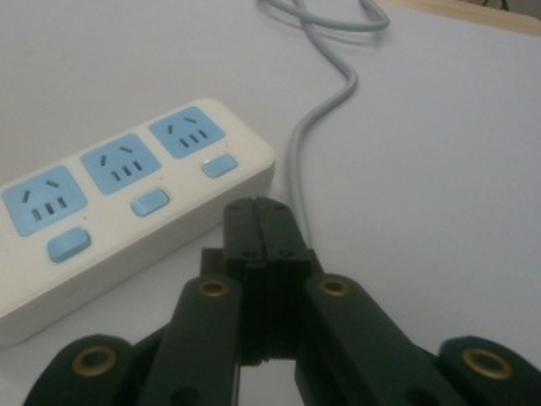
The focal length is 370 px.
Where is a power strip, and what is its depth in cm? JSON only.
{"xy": [46, 241], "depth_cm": 16.7}
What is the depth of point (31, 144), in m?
0.245
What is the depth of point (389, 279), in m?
0.192
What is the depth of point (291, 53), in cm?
31.4
